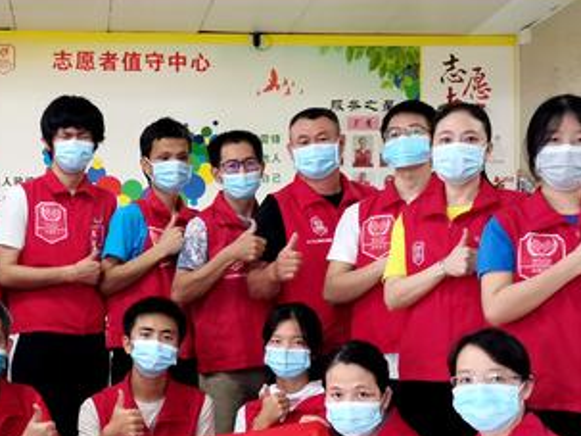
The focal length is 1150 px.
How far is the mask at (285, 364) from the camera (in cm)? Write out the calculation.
Edge pixels: (264, 362), (311, 362)
Physical span ≈ 14.1 cm
Apparent span = 311 - 264 = 47 px
Depth = focal length × physical span / apparent span = 1150 × 14.1 / 47 = 345.0 cm
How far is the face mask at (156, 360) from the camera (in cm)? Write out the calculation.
Edge pixels: (128, 353), (178, 353)
Physical span ≈ 15.2 cm
Apparent span = 178 - 128 = 50 px
Depth = focal length × physical span / apparent span = 1150 × 15.2 / 50 = 349.6 cm
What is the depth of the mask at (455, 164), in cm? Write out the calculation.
Edge pixels: (432, 162), (485, 162)
Physical span ≈ 14.5 cm
Apparent span = 485 - 432 = 53 px
Depth = focal length × physical span / apparent span = 1150 × 14.5 / 53 = 314.6 cm
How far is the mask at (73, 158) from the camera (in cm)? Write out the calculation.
Edge pixels: (51, 155), (95, 155)
Physical span ≈ 14.3 cm
Apparent span = 95 - 51 = 44 px
Depth = focal length × physical span / apparent span = 1150 × 14.3 / 44 = 373.8 cm
